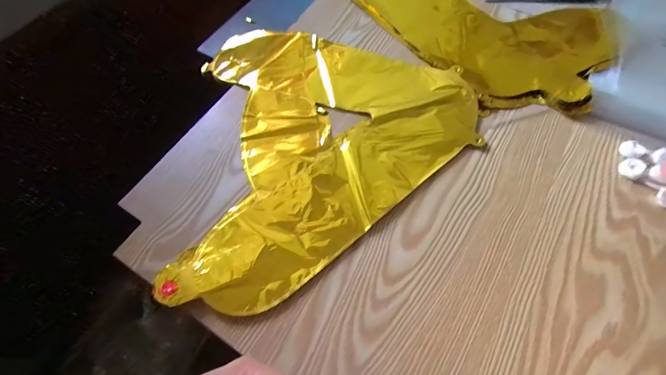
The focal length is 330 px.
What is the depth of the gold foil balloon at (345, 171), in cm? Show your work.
Opposite edges: (154, 296), (471, 90)
True span ≈ 44.7 cm
Span in the image = √((471 - 154)² + (296 - 90)²) = 378 px
Distance from the camera = focal length × true span / span in the image = 330 × 44.7 / 378 = 39.0 cm
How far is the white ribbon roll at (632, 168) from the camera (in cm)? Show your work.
Opposite edges: (617, 167), (647, 167)
True span ≈ 3.1 cm
Span in the image = 647 - 617 = 30 px
Distance from the camera = focal length × true span / span in the image = 330 × 3.1 / 30 = 34.1 cm
